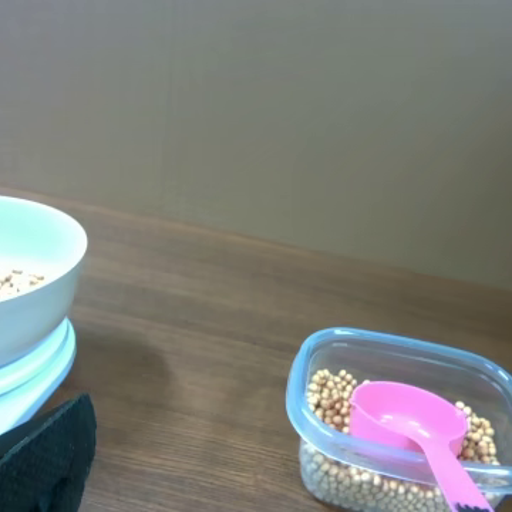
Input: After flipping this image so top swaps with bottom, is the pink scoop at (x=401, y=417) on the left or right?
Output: right
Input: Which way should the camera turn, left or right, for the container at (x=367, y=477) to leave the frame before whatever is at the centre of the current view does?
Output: left
